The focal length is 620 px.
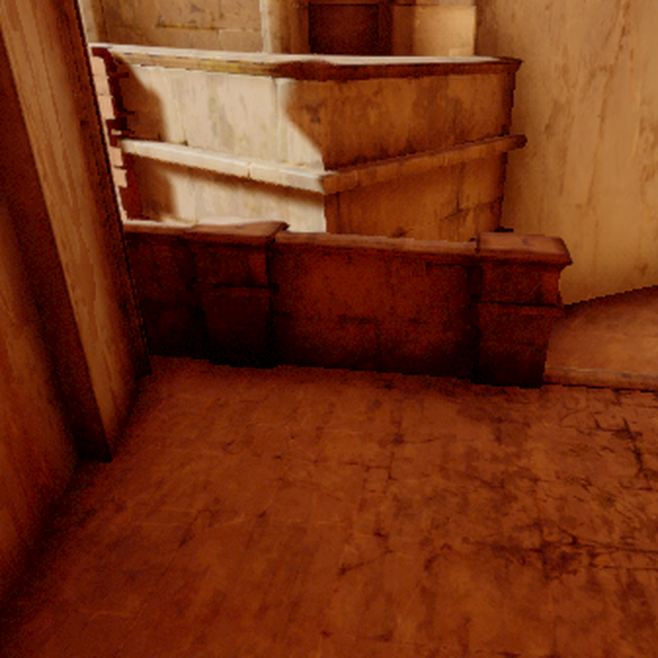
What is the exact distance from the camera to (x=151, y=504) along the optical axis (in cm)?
405

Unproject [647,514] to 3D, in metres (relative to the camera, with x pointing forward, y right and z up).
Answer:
(3.69, 2.05, -1.20)

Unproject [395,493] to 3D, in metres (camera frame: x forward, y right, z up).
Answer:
(4.03, 0.45, -1.10)

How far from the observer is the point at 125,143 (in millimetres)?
7741

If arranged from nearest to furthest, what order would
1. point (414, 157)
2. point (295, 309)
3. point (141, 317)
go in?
point (295, 309) → point (141, 317) → point (414, 157)

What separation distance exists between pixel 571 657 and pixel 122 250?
4294mm

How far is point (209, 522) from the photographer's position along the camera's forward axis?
3863mm

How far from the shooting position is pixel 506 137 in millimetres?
8265

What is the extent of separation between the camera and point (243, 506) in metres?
3.98

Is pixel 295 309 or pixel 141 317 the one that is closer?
pixel 295 309

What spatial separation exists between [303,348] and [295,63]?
96.9 inches

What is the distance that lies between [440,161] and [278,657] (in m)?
5.65

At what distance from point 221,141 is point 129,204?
185cm

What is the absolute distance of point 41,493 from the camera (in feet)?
12.8

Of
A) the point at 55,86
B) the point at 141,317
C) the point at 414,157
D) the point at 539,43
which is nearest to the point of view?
the point at 55,86

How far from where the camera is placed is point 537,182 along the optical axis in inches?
346

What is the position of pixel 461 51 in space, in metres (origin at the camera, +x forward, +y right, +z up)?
(7.96, 1.68, 3.35)

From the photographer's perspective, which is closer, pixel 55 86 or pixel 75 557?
pixel 75 557

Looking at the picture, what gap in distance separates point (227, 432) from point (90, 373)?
3.46 ft

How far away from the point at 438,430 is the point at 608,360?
4226 millimetres

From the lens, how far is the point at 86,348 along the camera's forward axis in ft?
13.8

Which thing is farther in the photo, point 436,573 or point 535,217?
point 535,217

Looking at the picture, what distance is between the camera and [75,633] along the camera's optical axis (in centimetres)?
315
